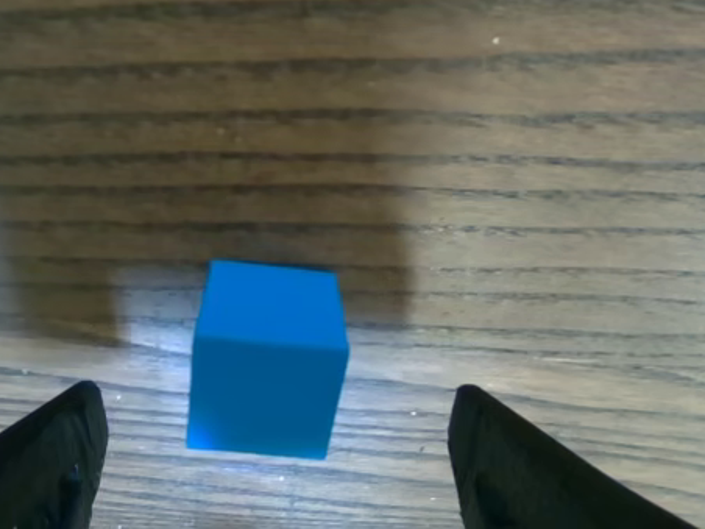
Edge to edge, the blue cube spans 2.6 centimeters.
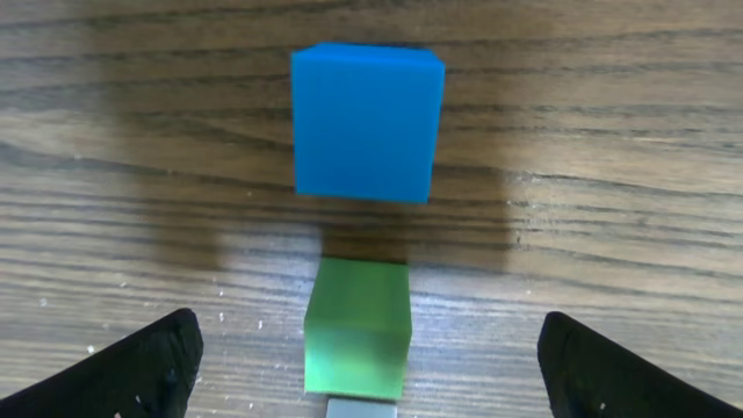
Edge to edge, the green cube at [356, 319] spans 2.6 centimeters.
